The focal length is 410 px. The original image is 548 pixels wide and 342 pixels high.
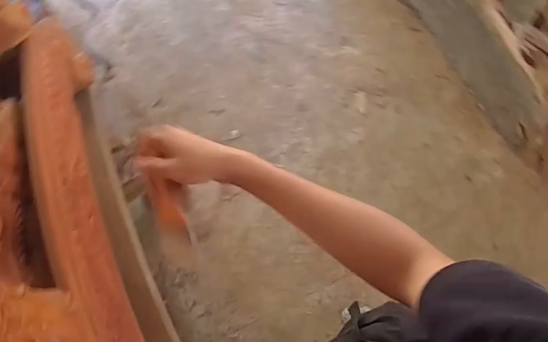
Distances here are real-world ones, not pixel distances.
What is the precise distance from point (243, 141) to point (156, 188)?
1.367 meters

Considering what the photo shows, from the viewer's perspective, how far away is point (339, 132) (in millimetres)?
1860

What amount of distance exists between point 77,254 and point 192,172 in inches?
24.49

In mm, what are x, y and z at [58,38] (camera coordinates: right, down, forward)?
(-804, -470, 1282)

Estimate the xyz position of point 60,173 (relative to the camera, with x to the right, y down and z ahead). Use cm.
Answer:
(-59.2, 1.7, 100.8)

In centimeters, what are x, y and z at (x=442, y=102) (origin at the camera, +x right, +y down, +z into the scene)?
(82.8, -32.9, 184.7)

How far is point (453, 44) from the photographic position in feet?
5.628

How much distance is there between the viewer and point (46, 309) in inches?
27.20

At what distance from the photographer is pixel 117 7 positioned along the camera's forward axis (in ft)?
8.090

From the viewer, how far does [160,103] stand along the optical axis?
2041 millimetres

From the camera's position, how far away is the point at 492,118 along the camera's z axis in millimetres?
1718

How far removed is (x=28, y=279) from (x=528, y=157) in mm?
2035

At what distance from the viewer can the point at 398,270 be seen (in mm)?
415

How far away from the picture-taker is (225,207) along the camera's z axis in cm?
185.6

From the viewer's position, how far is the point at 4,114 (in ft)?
3.416
